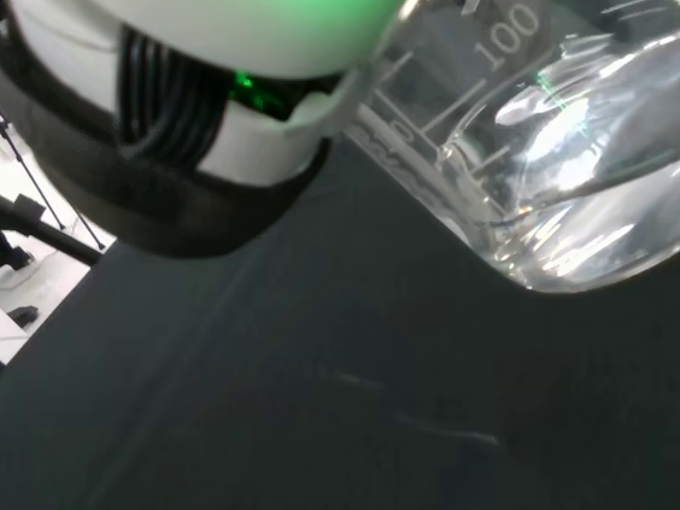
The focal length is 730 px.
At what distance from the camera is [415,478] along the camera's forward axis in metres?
0.31

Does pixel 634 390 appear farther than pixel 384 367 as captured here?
No

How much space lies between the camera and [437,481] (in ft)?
1.00

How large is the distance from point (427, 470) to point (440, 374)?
55 millimetres

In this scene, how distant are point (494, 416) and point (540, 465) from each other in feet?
0.11

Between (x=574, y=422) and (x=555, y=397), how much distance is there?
0.055 feet

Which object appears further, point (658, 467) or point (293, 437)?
point (293, 437)

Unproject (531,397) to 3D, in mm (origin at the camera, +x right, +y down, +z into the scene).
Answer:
(81, 60, 313)

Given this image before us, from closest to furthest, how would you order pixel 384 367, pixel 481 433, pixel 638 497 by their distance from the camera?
pixel 638 497, pixel 481 433, pixel 384 367

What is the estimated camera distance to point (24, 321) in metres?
2.23

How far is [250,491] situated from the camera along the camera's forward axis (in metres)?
0.36

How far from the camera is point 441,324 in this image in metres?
0.38

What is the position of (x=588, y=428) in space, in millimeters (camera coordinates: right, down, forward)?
(96, 67, 286)

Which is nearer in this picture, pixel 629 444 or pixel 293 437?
pixel 629 444

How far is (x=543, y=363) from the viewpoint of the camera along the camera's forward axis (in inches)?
12.79

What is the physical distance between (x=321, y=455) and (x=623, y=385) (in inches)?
5.58

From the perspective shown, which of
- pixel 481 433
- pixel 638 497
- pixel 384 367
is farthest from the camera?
pixel 384 367

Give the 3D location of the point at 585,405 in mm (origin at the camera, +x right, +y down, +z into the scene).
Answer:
(98, 60, 296)

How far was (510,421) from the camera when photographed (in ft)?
1.01

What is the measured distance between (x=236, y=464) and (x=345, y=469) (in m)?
0.07

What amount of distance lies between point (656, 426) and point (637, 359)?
3.5 centimetres

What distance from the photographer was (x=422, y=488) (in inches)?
12.00

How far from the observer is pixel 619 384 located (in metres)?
0.30
